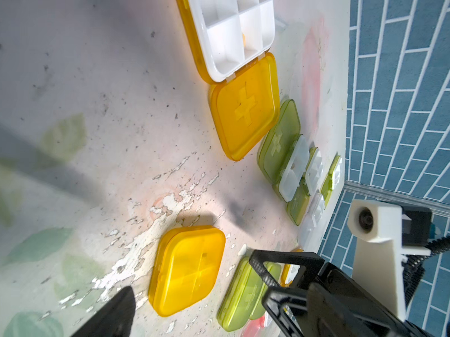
### How far is it, along the gripper's heading, from the fingertips to the open pillbox seen at 231,58? [inches] A rough figure will do.
4 inches

### How far do I need to slide sideways to line up with the closed orange-yellow pillbox seen at 188,270? [inches] A rough figure will do.
1 inch left

### Check whether the end effector's approach axis comes within 2 inches of the opaque white plastic tray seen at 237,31.
nope

